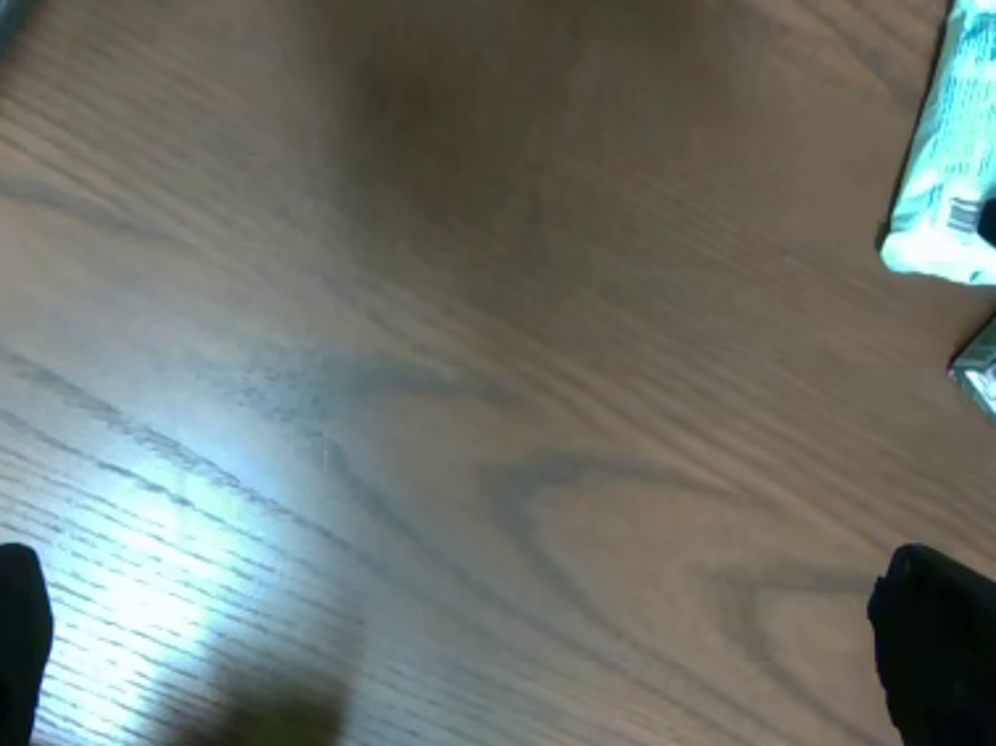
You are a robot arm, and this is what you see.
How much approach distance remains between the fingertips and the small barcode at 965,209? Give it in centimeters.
The remaining forward travel before the fingers are even with the small barcode at 965,209 is 25.4 cm.

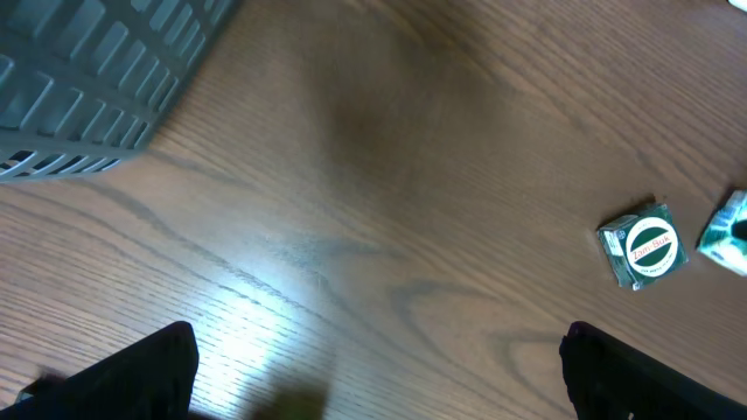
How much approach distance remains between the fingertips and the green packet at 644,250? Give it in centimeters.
The remaining forward travel before the fingers are even with the green packet at 644,250 is 23.0 cm.

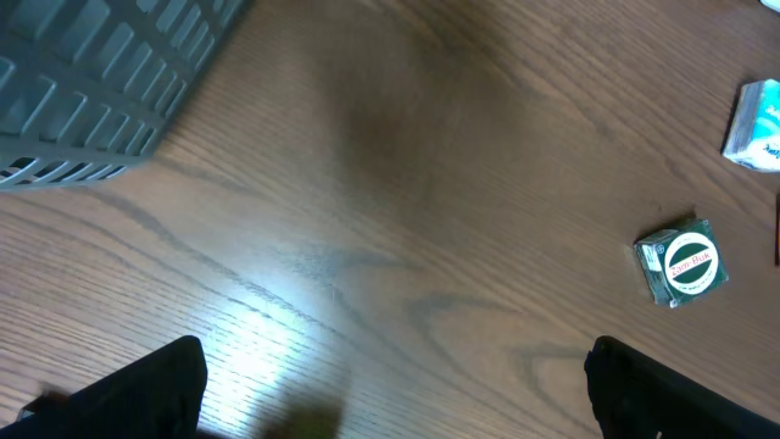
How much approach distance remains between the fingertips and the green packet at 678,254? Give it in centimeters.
The remaining forward travel before the fingers are even with the green packet at 678,254 is 23.3 cm.

